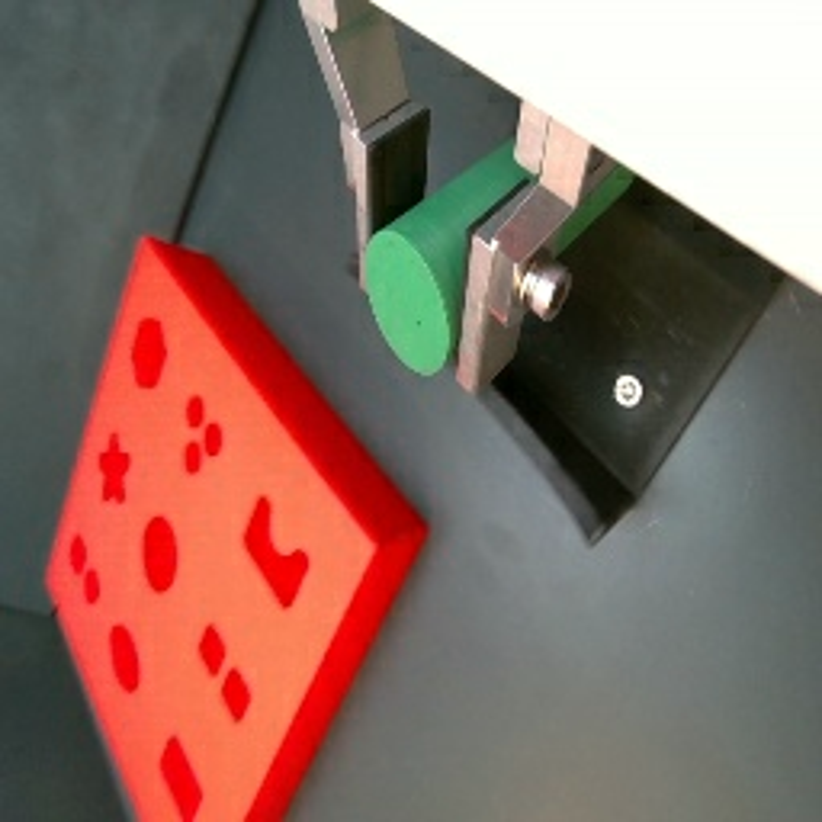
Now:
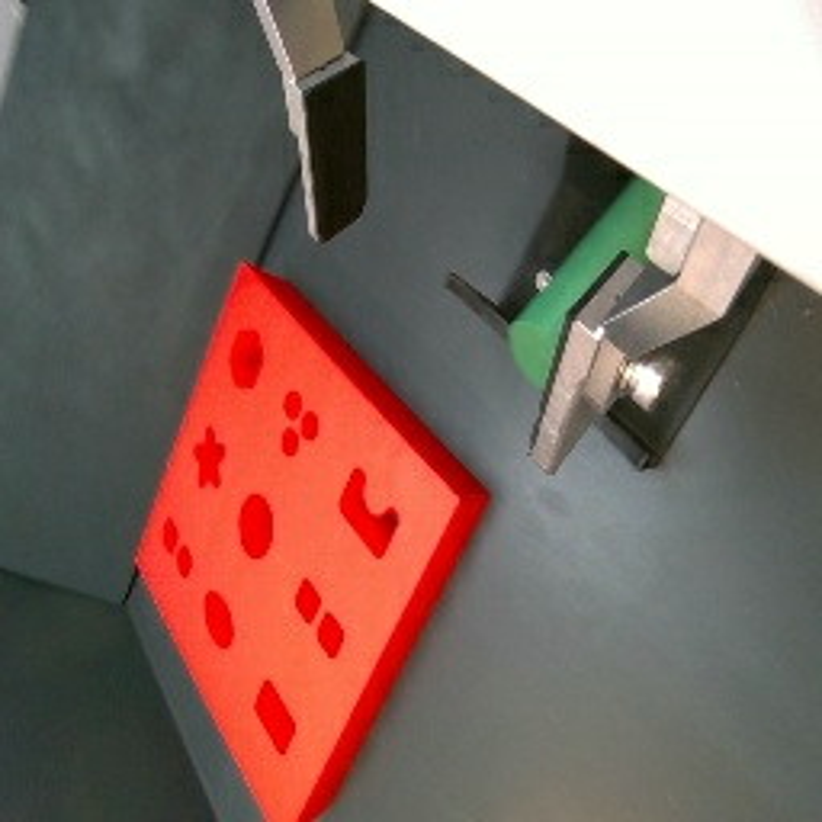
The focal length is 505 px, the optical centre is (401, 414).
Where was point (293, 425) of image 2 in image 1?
[196, 437]
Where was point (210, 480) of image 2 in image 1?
[115, 494]
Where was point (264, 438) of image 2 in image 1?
[167, 450]
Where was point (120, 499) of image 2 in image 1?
[38, 504]
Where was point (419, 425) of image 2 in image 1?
[345, 438]
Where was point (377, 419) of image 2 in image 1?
[284, 436]
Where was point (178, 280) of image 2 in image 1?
[82, 257]
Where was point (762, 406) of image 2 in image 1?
[774, 435]
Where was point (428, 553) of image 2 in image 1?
[341, 610]
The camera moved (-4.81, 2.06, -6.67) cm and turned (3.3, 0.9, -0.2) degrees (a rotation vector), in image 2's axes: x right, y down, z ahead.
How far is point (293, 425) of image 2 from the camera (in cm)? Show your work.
In image 1: (196, 437)
Lens distortion: small
Without the rotation = (196, 437) rotated by (-3.3, -0.9, 0.2) degrees = (186, 466)
Shift in x = 186 - 293 = -107 px
Pixels from centre = 186 - 401 = -215 px
Depth = (focal length * move right - pixels from centre * move ahead) / shift = (505 * (-4.81) - (-215) * (-6.67)) / (-107) = (-2429.05 - 1434.05) / (-107) = -3863.1 / (-107) = 36.1 cm
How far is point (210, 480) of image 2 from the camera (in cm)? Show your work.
In image 1: (115, 494)
Lens distortion: small, but non-square pixels can throw off triangulation
Depth: about 40.8 cm
